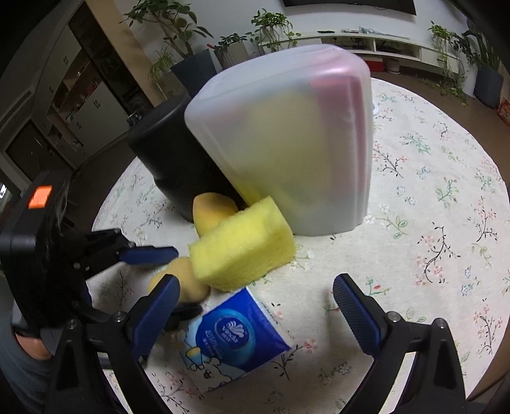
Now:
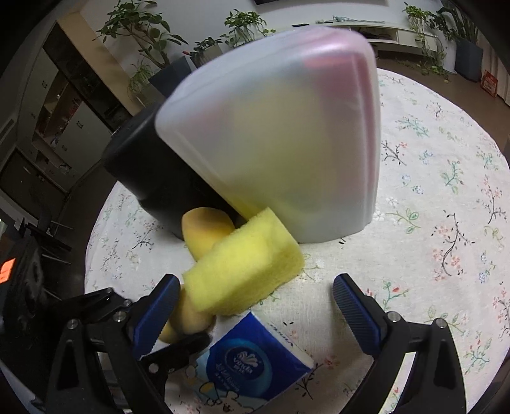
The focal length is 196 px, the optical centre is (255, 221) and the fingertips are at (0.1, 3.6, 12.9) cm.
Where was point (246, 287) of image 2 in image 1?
[242, 262]
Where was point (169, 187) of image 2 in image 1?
[185, 170]
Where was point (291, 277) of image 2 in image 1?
[283, 263]
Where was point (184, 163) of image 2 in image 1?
[201, 151]
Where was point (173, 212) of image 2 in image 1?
[185, 194]
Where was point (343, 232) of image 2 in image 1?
[335, 229]
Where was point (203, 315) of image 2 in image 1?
[201, 286]
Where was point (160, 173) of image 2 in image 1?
[179, 157]
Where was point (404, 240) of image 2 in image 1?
[390, 243]
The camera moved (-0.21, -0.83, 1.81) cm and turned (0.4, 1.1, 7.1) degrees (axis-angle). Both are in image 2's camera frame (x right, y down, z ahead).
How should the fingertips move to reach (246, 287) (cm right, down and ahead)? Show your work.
Match in image 1: (242, 262)
Lens distortion: too large to triangulate
Estimated depth ≈ 9.6 cm
Right of the camera = (x - centre x) · depth / focal length = (246 - 255) · 9.6 / 196 = -0.4 cm
Down from the camera = (y - centre y) · depth / focal length = (287 - 221) · 9.6 / 196 = 3.2 cm
From the fingertips = (right, down, depth) - fingertips = (-0.4, 3.2, 9.6) - (0.1, 3.6, 12.9) = (-0.5, -0.4, -3.3) cm
Is that point where the fingertips would close? maybe
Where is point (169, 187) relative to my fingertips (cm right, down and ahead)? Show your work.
Match in image 1: (185, 170)
Lens distortion: small
Without the rotation = (185, 170) rotated by (-0.4, -1.1, -7.1) degrees = (175, 180)
Shift in y = 180 - 187 = -7 px, too small to triangulate
Estimated depth ≈ 13.3 cm
Right of the camera ≈ -6.4 cm
Down from the camera ≈ -2.5 cm
From the fingertips = (right, down, depth) - fingertips = (-6.4, -2.5, 13.3) - (0.1, 3.6, 12.9) = (-6.5, -6.1, 0.4) cm
Is that point where the fingertips would close? no
